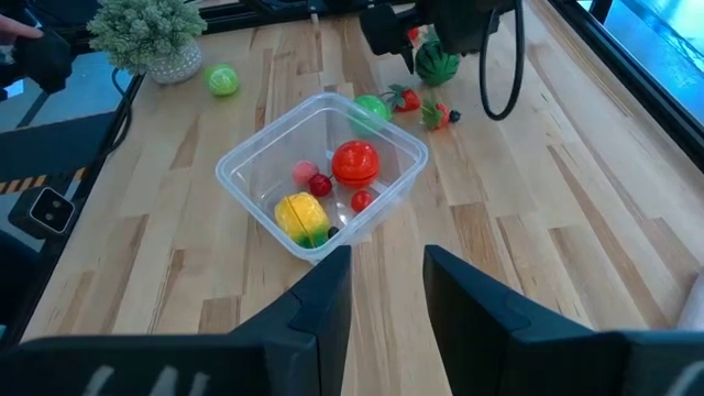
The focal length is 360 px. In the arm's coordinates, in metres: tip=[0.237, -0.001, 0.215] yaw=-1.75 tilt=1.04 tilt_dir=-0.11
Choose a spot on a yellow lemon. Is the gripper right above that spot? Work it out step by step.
Yellow lemon: at (299, 212)
Going straight down, the gripper lands: below the picture
Gap right in the picture ≈ -0.091 m
Gap up in the picture ≈ 0.159 m
Picture right, in the arm's axes = (cos(yaw), sin(yaw)) = (cos(-1.75), sin(-1.75)) = (-0.178, -0.984)
Picture up, in the arm's axes = (-sin(yaw), cos(yaw)) = (0.984, -0.178)
Move = gap right × picture right + gap up × picture up = -0.091 × (-0.178, -0.984) + 0.159 × (0.984, -0.178) = (0.173, 0.061) m
Target = tip + move = (0.237, -0.001) + (0.173, 0.061) = (0.410, 0.060) m
Length of the move = √(0.173² + 0.061²) = 0.183 m
Lined up (within 0.02 m)? 0.183 ≥ 0.02, so no
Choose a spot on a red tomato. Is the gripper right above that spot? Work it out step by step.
Red tomato: at (356, 162)
Going straight down, the gripper lands: below the picture
Gap right in the picture ≈ -0.033 m
Gap up in the picture ≈ 0.223 m
Picture right, in the arm's axes = (cos(yaw), sin(yaw)) = (cos(-1.75), sin(-1.75)) = (-0.178, -0.984)
Picture up, in the arm's axes = (-sin(yaw), cos(yaw)) = (0.984, -0.178)
Move = gap right × picture right + gap up × picture up = -0.033 × (-0.178, -0.984) + 0.223 × (0.984, -0.178) = (0.225, -0.007) m
Target = tip + move = (0.237, -0.001) + (0.225, -0.007) = (0.462, -0.008) m
Length of the move = √(0.225² + (-0.007)²) = 0.225 m
Lined up (within 0.02 m)? 0.225 ≥ 0.02, so no
